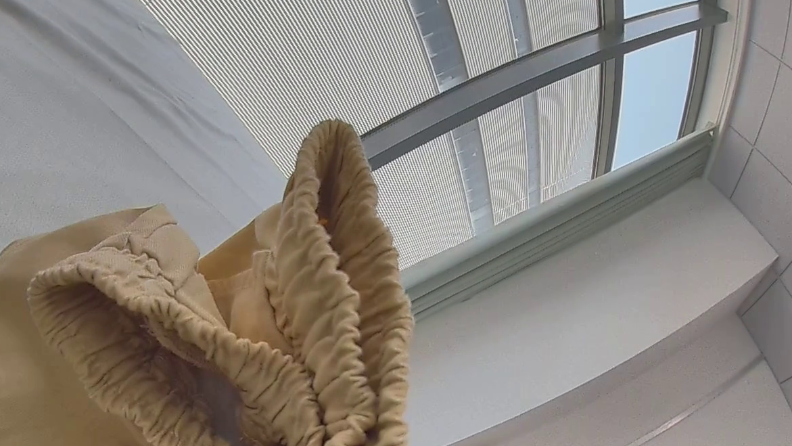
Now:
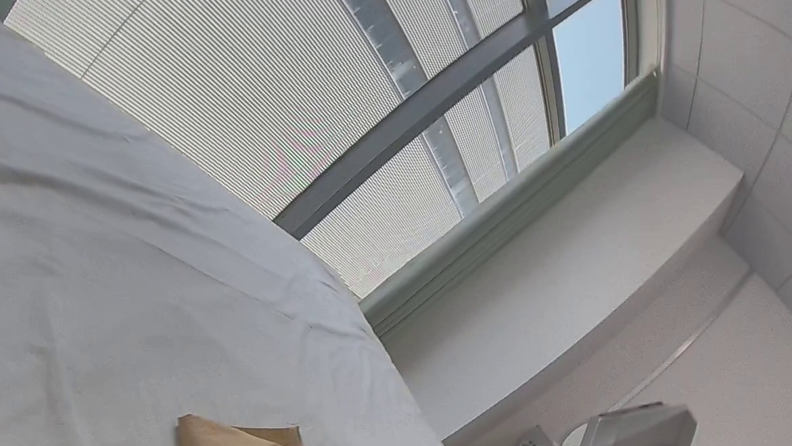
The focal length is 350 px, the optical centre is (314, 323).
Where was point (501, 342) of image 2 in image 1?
[493, 372]
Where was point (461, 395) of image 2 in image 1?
[439, 418]
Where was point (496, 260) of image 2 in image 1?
[507, 286]
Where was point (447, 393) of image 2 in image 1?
[425, 413]
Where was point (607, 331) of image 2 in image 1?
[603, 386]
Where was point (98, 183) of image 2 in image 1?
[78, 40]
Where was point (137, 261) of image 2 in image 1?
[86, 124]
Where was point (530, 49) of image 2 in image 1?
[593, 74]
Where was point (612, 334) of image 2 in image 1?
[605, 391]
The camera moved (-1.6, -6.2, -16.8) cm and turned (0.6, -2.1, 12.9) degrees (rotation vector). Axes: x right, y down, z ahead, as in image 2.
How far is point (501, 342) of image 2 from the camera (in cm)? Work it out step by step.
In image 1: (493, 372)
Lens distortion: too large to triangulate
Depth by eye: about 194.4 cm
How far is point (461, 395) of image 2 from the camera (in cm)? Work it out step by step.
In image 1: (439, 418)
Lens distortion: too large to triangulate
Depth by eye: about 200.0 cm
